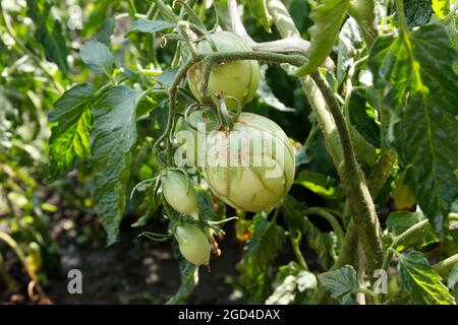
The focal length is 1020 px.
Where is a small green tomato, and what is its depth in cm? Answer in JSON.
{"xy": [179, 193], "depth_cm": 61.3}
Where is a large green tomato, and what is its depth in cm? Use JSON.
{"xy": [249, 164], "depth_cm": 59.1}
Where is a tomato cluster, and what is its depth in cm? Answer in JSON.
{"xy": [226, 149], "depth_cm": 59.0}
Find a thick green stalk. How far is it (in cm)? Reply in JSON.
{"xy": [354, 184], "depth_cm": 69.4}
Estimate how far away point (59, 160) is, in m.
0.769
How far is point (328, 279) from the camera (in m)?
0.695
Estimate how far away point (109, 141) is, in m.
0.661
